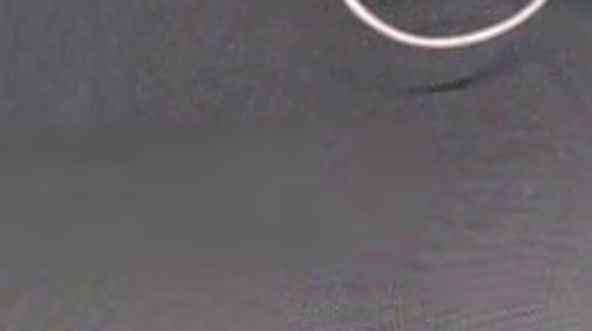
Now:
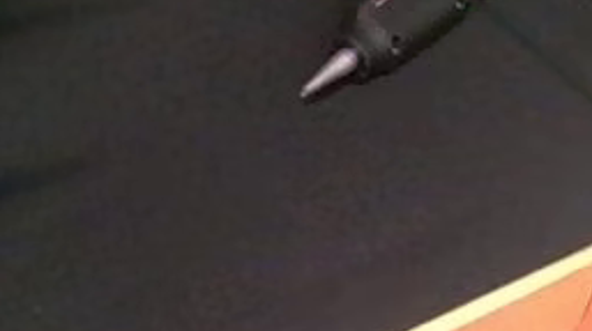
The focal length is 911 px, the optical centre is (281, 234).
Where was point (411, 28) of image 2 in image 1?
out of view
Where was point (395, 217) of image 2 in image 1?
out of view
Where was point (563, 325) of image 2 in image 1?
out of view
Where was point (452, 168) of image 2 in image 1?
out of view
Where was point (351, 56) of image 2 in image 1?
out of view
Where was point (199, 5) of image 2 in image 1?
out of view
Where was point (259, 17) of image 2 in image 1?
out of view
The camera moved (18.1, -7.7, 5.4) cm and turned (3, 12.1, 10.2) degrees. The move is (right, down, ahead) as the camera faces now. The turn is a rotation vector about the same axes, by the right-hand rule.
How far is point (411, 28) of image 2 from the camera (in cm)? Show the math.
Same point in image 1: out of view, so can't triangulate
Depth by eye ≈ 36.2 cm
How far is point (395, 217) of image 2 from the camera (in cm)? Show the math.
Same point in image 1: out of view, so can't triangulate
Depth by eye ≈ 32.0 cm
